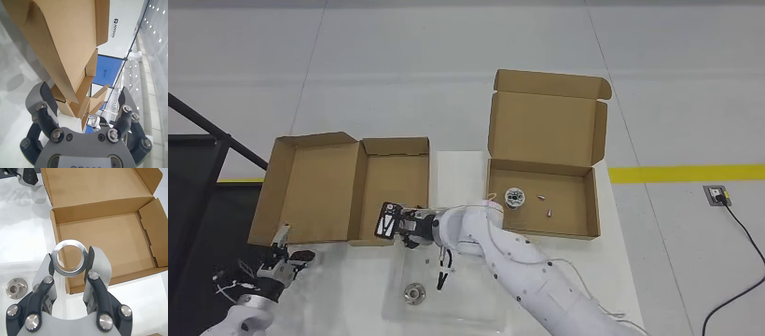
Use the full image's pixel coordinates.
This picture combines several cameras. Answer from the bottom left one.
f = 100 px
Is the flanged metal hub at (16, 288) small enough across to fit a 40 mm opening? nope
